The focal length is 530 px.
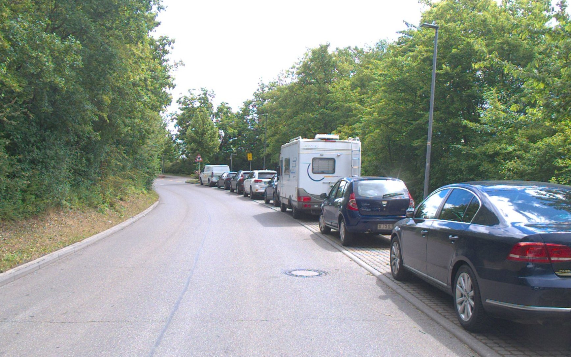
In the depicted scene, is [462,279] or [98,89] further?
[98,89]

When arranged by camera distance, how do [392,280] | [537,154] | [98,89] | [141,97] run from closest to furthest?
[392,280], [537,154], [98,89], [141,97]

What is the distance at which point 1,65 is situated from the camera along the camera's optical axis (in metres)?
9.62

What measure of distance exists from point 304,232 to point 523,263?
442 inches

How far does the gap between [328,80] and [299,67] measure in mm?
3114

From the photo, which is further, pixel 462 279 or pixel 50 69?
pixel 50 69

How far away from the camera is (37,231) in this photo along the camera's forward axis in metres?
11.4

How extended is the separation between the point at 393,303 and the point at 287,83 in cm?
4942

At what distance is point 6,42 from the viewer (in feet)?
31.2

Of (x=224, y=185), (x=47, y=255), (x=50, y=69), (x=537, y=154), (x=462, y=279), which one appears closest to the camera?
(x=462, y=279)

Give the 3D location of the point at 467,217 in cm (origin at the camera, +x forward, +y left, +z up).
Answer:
(592, -202, -41)

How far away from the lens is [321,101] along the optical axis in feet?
162

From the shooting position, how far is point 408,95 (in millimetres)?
24943

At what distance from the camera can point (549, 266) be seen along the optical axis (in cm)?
446

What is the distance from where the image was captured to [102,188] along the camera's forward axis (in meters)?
19.0

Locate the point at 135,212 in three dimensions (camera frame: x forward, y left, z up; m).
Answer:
(20.99, 5.95, -1.27)

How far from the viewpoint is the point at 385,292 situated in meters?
7.28

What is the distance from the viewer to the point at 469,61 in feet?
63.8

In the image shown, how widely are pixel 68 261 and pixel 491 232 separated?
7.57 meters

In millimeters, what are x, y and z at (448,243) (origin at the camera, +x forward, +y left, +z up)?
(6123, -1862, -710)

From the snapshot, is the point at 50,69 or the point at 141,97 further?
the point at 141,97

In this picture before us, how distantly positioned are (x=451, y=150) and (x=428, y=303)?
13.4 m

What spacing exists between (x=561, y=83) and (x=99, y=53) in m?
9.83
